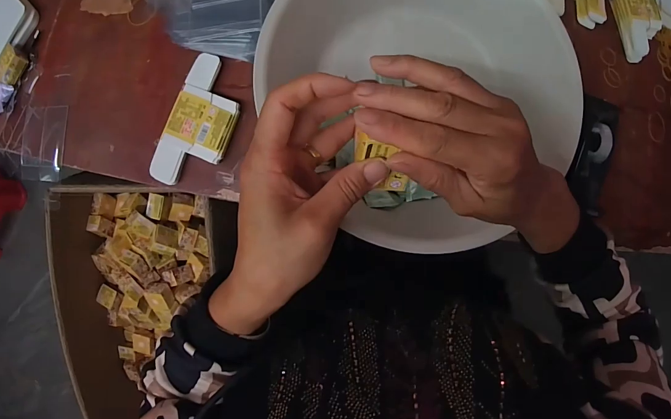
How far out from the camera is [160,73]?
1.361 feet

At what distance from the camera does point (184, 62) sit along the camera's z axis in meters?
0.418

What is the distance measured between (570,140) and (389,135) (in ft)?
0.767

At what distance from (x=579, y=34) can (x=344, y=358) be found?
1.680 feet

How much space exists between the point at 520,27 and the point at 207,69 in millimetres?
357

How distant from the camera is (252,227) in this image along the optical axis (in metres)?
0.215

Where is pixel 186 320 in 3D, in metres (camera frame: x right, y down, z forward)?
(-0.120, 0.091, 0.279)

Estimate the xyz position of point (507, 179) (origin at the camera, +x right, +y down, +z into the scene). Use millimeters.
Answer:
(97, -15, 198)

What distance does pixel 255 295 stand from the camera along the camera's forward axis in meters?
0.229

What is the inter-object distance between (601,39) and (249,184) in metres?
0.536

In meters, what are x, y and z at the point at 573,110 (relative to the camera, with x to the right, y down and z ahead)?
(0.241, -0.096, 0.318)

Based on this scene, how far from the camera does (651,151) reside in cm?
42.5

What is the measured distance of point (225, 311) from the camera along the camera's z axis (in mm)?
246

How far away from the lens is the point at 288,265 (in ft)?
0.714

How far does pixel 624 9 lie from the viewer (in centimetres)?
37.2

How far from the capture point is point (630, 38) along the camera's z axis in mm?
384

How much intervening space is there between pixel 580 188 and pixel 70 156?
0.652m
